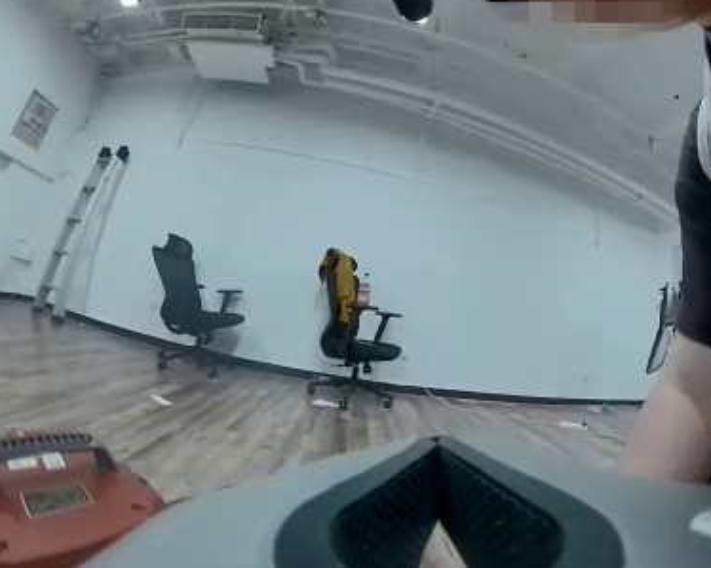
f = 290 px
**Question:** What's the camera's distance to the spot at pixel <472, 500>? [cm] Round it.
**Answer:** 8 cm.

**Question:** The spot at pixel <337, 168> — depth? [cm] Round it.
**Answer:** 276 cm.

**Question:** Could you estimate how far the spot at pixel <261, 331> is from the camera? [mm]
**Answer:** 2684 mm.

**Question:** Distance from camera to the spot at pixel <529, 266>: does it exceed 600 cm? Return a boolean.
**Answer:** False

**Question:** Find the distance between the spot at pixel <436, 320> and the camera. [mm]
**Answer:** 2631 mm.

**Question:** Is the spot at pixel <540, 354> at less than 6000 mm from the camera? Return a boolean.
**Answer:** True

